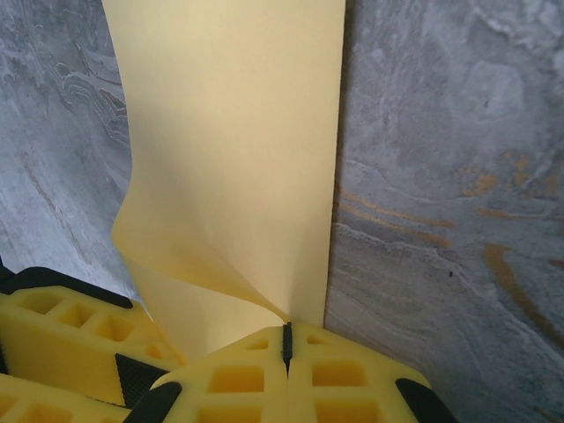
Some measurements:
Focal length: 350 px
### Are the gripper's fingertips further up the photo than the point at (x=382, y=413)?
Yes.

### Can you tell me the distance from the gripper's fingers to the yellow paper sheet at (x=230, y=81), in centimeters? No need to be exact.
Approx. 7 centimeters.

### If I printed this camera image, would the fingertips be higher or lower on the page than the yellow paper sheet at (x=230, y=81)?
Lower.

